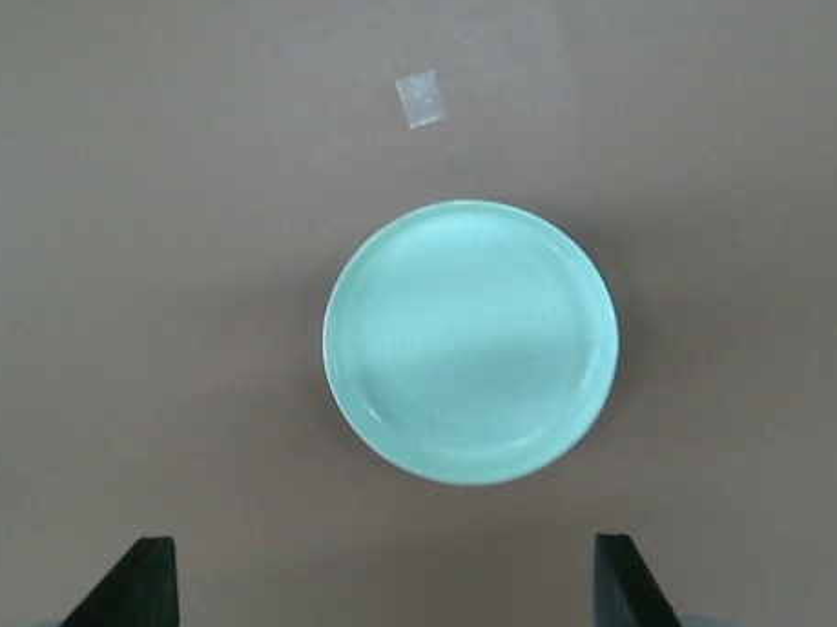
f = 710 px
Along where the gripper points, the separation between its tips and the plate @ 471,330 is 298 millimetres.
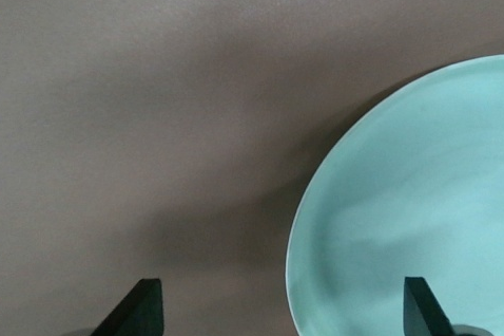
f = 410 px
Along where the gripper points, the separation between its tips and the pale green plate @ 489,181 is 25 millimetres.
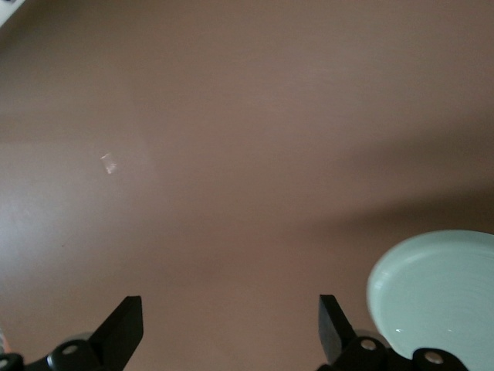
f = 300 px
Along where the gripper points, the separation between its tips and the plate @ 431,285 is 140 millimetres.
